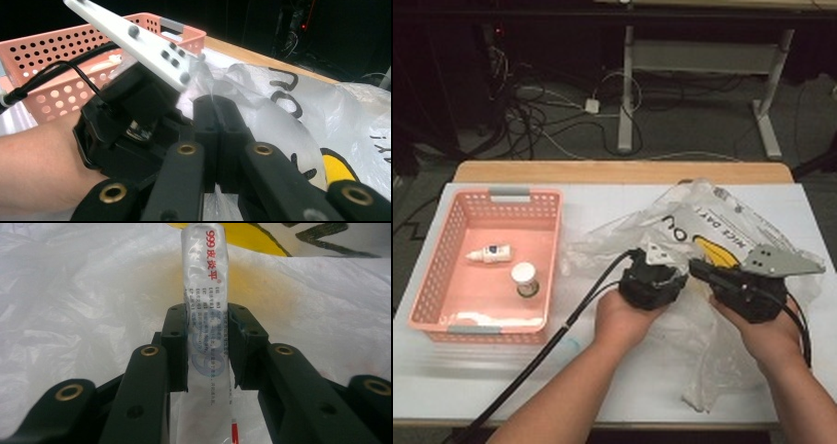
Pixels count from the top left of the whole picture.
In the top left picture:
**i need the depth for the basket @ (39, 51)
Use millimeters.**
Roughly 401 mm

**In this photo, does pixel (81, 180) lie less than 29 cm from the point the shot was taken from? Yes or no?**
Yes

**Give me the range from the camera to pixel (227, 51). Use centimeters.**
Roughly 53.4 cm

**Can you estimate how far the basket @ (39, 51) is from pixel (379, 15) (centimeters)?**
Roughly 163.6 cm

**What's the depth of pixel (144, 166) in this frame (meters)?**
Roughly 0.129 m

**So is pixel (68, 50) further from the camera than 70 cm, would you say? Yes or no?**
No

